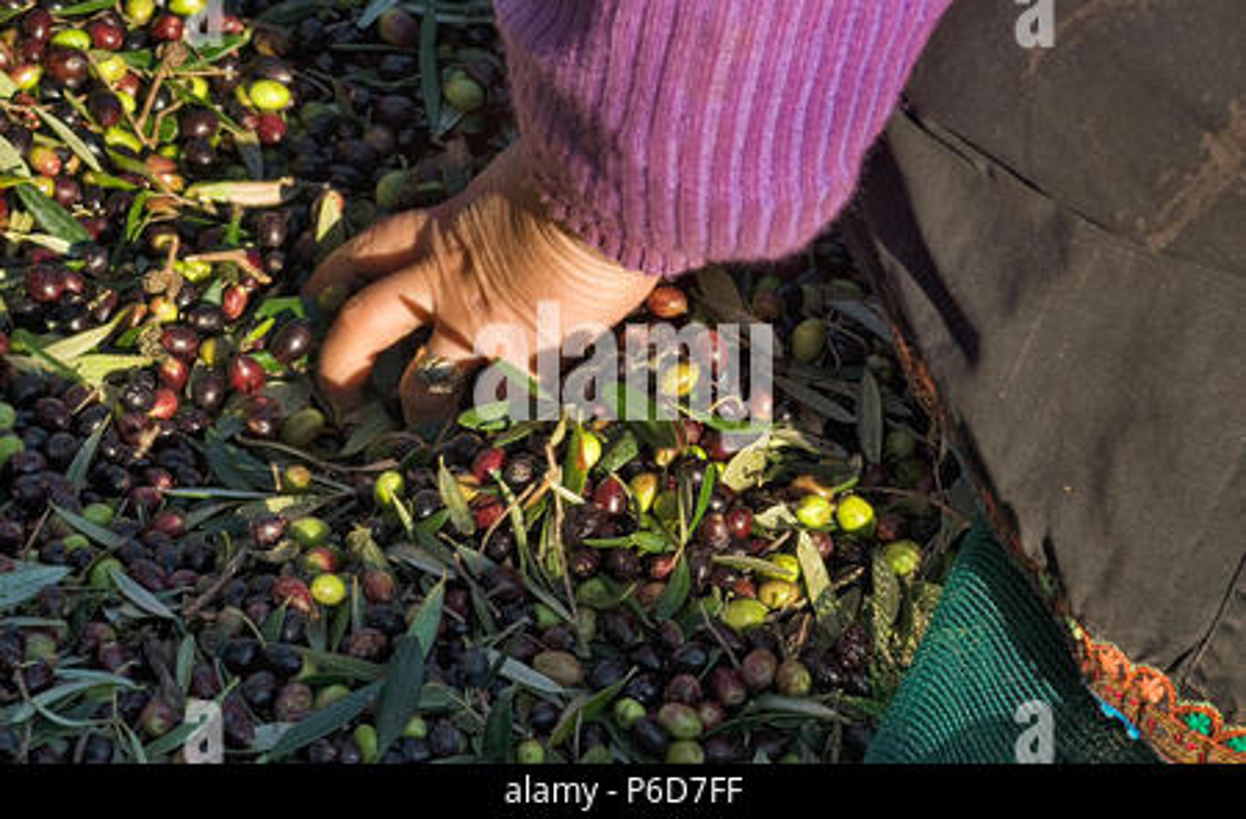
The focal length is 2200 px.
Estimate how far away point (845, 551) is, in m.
1.047
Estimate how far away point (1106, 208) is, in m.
0.828
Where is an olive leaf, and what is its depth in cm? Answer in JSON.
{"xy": [400, 690], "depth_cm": 93.7}
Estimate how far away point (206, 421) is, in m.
1.084
